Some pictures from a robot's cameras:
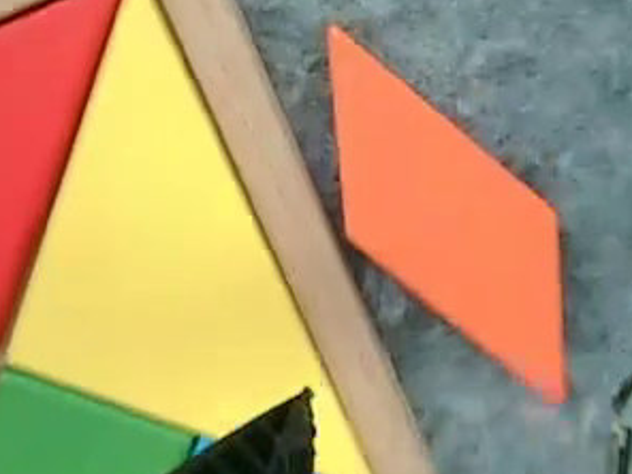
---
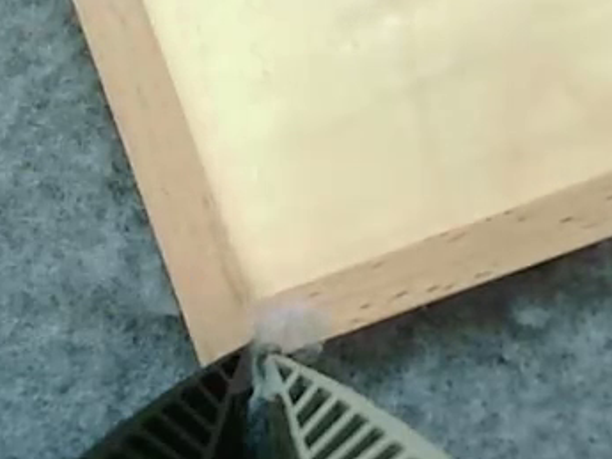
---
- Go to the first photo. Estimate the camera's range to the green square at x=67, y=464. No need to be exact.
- Approx. 17 centimetres
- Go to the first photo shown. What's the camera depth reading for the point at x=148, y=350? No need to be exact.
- Approx. 16 centimetres
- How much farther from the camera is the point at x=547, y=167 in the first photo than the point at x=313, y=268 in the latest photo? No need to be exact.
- 3 centimetres
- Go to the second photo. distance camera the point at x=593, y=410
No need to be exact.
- Approx. 13 centimetres
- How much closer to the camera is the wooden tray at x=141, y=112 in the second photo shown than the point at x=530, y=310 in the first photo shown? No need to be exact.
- 3 centimetres
